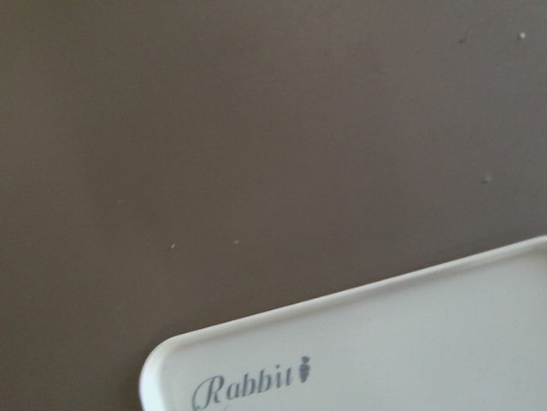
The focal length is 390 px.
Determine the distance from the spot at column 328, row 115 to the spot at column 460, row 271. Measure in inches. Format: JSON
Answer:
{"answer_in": 5.5}
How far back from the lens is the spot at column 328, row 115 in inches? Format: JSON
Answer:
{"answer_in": 10.9}
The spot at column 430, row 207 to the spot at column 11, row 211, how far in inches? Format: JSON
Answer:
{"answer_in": 12.2}
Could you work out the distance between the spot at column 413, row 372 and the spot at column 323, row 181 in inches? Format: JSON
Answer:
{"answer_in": 5.6}
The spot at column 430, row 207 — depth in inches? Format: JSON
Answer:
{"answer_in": 10.6}
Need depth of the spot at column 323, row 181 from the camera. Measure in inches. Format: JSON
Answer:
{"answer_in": 10.9}
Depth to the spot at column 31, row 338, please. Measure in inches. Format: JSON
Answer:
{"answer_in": 11.4}
